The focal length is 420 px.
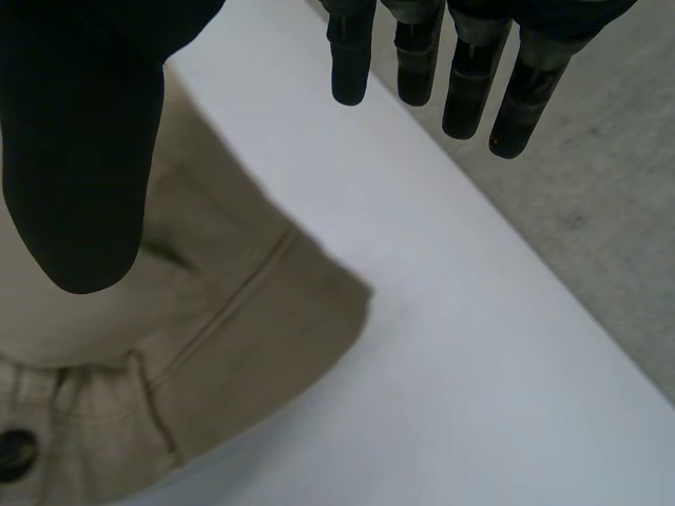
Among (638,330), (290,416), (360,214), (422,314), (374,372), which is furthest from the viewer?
(638,330)

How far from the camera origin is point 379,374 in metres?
0.317

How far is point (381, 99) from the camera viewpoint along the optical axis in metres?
0.704

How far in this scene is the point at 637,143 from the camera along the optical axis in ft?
1.706

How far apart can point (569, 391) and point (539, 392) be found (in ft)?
0.187

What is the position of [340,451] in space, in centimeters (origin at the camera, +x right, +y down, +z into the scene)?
(0.4, 12.8, 26.2)

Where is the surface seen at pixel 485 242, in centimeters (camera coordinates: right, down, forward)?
(20.5, -0.9, 56.2)

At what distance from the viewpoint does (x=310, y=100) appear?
58.0cm

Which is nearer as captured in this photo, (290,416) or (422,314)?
(290,416)

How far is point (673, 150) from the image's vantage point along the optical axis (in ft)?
1.632

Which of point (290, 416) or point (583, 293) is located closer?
point (290, 416)

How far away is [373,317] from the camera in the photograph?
0.352m

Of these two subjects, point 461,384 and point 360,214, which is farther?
point 360,214

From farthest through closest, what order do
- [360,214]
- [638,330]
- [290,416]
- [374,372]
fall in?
[638,330], [360,214], [374,372], [290,416]

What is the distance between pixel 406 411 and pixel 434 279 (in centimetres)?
16.5

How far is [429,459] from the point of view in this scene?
29.2 centimetres

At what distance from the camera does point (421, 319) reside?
1.258ft

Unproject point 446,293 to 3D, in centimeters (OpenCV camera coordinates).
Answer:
(11.8, 4.6, 43.3)

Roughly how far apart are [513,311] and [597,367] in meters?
0.140

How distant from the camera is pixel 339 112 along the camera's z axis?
601 mm

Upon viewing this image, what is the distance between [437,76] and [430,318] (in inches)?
17.96

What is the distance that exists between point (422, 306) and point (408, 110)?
17.36 inches

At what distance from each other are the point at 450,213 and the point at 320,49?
370mm
